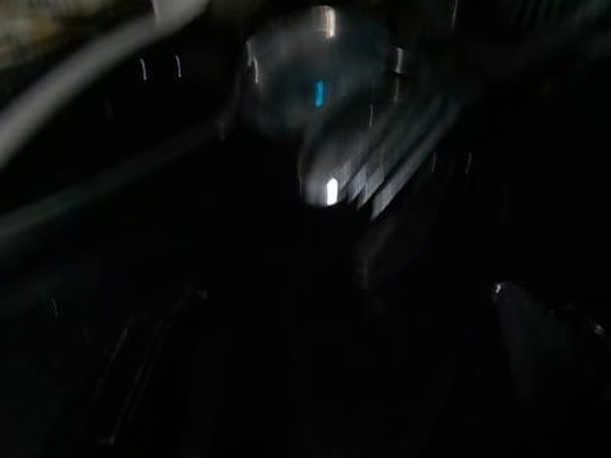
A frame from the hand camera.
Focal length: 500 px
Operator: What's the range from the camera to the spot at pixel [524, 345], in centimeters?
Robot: Its depth is about 9.3 cm.
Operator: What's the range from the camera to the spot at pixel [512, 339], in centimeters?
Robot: Its depth is about 9.8 cm.
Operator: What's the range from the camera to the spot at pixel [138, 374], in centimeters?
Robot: Its depth is about 7.4 cm.
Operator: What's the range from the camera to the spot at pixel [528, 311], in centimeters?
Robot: Its depth is about 9.3 cm.
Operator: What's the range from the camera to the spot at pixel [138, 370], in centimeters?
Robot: Its depth is about 7.5 cm.
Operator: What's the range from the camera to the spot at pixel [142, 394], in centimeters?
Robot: Its depth is about 7.3 cm.
